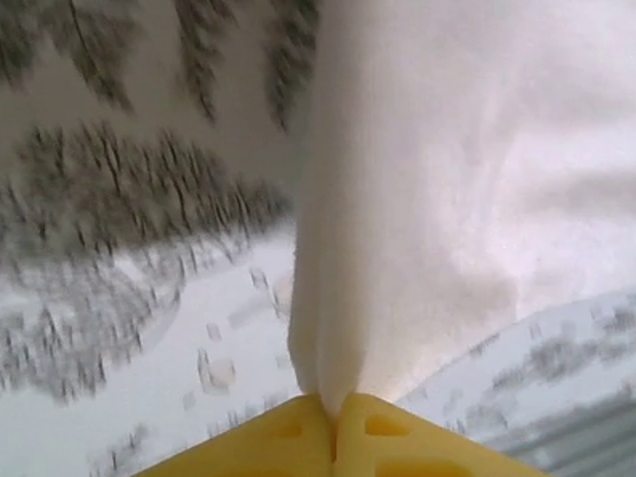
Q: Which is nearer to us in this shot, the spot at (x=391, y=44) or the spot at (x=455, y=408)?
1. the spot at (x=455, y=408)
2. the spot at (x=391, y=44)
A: 2. the spot at (x=391, y=44)
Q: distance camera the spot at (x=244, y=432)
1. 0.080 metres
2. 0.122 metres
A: 1. 0.080 metres
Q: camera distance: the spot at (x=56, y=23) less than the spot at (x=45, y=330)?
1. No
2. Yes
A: 2. Yes
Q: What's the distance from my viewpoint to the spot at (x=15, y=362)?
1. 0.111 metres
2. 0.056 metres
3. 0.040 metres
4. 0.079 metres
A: 1. 0.111 metres
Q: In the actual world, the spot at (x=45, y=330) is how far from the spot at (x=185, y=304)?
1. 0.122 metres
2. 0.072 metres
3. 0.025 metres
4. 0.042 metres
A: 3. 0.025 metres
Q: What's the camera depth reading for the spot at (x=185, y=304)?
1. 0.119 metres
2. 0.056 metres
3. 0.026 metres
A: 1. 0.119 metres
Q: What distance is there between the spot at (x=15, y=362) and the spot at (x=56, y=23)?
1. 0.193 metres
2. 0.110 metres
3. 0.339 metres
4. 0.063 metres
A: 4. 0.063 metres
